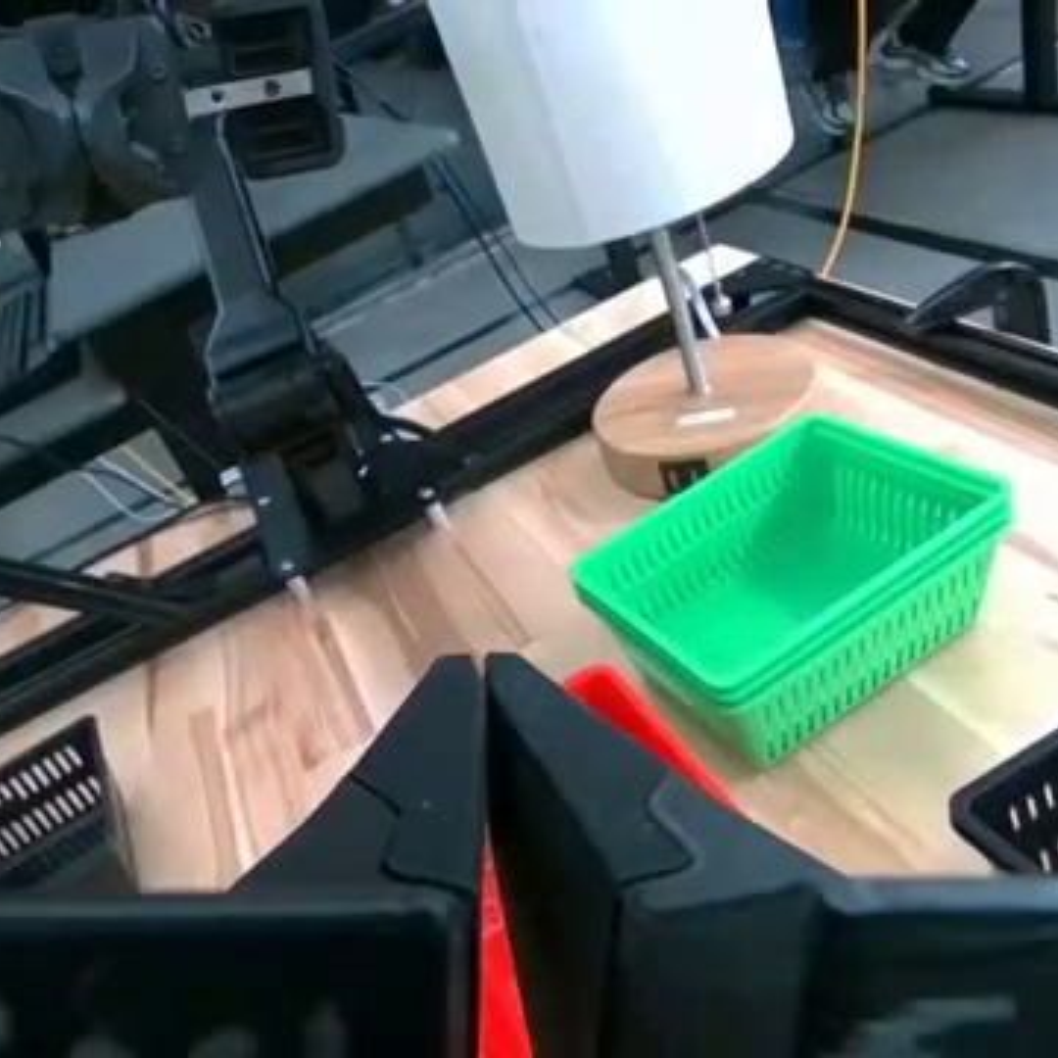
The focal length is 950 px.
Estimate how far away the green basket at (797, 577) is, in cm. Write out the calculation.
Actual span: about 12.5 cm
Edge pixels: (738, 459), (889, 677)
Span in the image = sqrt((889 - 738)^2 + (677 - 459)^2) = 265 px
Depth = focal length * actual span / span in the image = 950 * 12.5 / 265 = 44.8 cm
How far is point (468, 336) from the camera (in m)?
2.998
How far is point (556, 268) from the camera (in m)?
3.121
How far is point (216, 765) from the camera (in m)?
0.539
